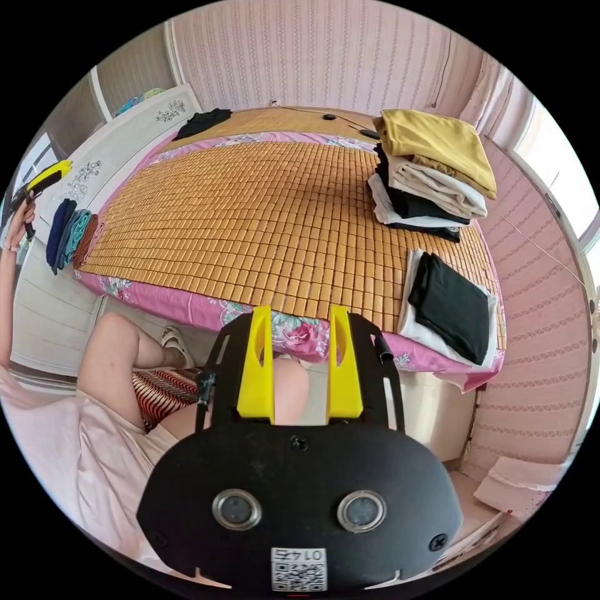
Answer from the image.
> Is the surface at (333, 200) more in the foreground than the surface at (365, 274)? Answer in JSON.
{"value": false}
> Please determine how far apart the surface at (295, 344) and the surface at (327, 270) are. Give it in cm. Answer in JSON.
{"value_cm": 19.8}
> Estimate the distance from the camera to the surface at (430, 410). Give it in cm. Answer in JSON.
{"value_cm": 83.3}
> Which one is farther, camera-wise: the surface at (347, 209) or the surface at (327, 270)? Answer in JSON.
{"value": "surface at (347, 209)"}
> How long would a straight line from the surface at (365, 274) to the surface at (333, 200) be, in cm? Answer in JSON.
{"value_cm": 29.5}
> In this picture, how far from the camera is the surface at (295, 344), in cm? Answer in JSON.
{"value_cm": 41.1}
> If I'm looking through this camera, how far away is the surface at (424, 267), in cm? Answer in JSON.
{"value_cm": 38.5}
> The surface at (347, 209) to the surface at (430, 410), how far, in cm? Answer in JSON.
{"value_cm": 124.1}
